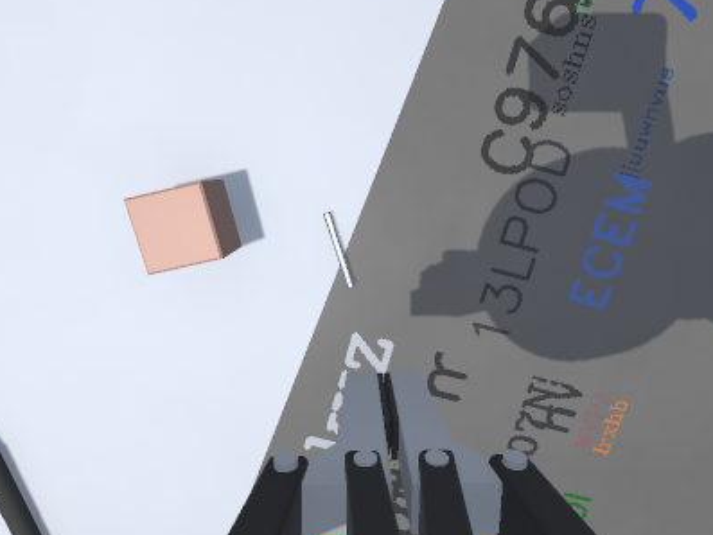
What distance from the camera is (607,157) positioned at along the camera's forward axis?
18.4 cm

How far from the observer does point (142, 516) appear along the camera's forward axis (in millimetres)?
220

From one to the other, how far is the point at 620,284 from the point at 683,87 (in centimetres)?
8.1

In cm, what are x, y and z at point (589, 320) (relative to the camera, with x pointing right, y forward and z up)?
(10.0, 19.8, -2.2)

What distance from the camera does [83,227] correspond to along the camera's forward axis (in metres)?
0.19

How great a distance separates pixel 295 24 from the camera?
6.88 inches

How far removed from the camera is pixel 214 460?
213mm

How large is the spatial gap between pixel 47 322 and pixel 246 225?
3.76 inches

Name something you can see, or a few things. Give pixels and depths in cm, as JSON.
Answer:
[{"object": "block", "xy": [184, 225], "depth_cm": 16.3}, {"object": "pen", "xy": [17, 516], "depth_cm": 21.1}]

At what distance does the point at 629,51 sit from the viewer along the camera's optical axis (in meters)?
0.17

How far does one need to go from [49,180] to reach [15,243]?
0.03 meters

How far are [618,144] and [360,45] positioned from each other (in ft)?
0.36

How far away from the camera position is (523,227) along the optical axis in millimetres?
190

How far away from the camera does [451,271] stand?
0.637 feet

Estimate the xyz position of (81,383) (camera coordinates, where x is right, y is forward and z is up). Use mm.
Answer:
(-119, 206, -50)
